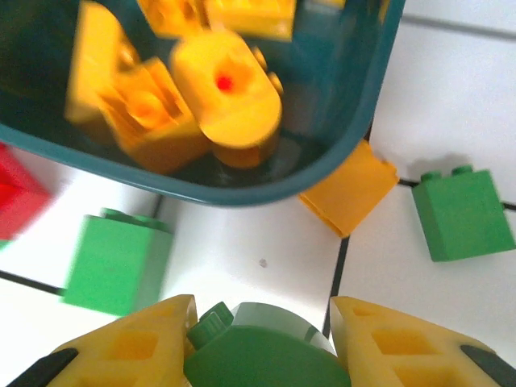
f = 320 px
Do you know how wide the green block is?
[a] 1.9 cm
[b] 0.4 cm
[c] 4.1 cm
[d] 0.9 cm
c
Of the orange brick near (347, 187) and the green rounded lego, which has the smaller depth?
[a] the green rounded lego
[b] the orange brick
a
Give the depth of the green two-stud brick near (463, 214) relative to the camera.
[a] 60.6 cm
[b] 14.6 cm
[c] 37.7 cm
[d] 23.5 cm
b
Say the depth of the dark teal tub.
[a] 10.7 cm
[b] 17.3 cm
a
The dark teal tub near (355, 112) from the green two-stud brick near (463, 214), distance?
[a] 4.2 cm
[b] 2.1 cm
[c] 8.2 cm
c
